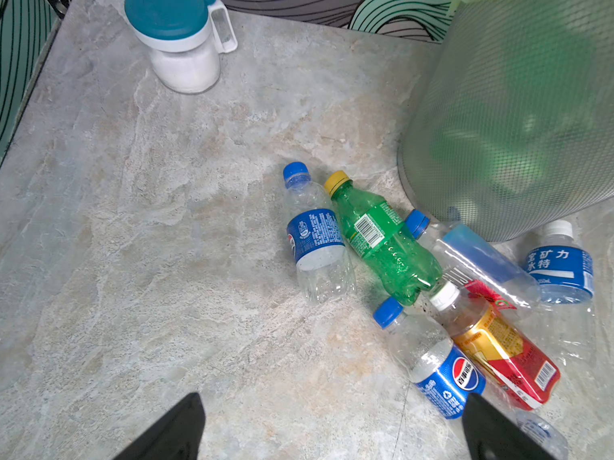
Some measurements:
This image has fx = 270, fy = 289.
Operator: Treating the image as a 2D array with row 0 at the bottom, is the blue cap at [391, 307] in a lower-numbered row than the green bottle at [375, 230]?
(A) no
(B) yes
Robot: B
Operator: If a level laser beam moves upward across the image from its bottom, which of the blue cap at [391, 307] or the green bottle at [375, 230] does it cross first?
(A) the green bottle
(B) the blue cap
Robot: B
